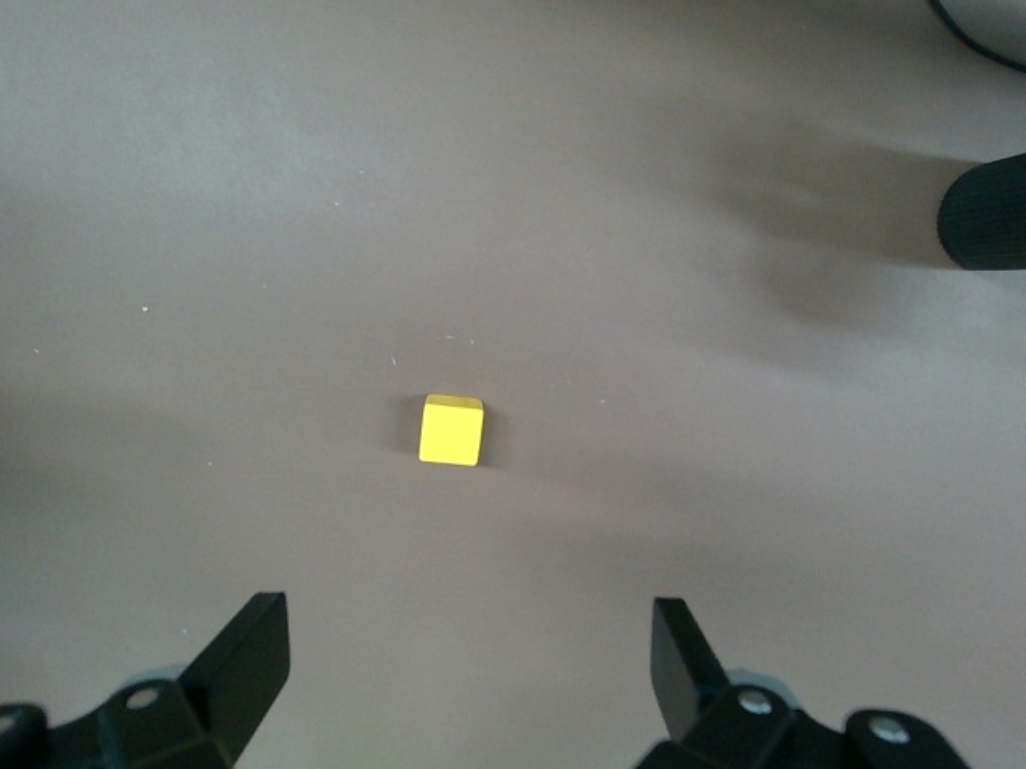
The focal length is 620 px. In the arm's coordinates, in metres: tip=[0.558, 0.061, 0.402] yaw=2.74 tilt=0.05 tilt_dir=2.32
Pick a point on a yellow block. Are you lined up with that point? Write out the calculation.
Yellow block: at (454, 420)
Going straight down, the gripper lands at: (481, 392)
Offset right in the picture ≈ -0.023 m
Offset up in the picture ≈ -0.016 m
Picture right, in the arm's axes = (cos(yaw), sin(yaw)) = (cos(2.74), sin(2.74)) = (-0.920, 0.391)
Picture up, in the arm's axes = (-sin(yaw), cos(yaw)) = (-0.391, -0.920)
Move = offset right × picture right + offset up × picture up = -0.023 × (-0.920, 0.391) + (-0.016) × (-0.391, -0.920) = (0.027, 0.006) m
Goal = tip + move = (0.558, 0.061) + (0.027, 0.006) = (0.585, 0.067) m
Length of the move = √(0.027² + 0.006²) = 0.028 m
Lined up (within 0.02 m)? 0.028 ≥ 0.02, so no
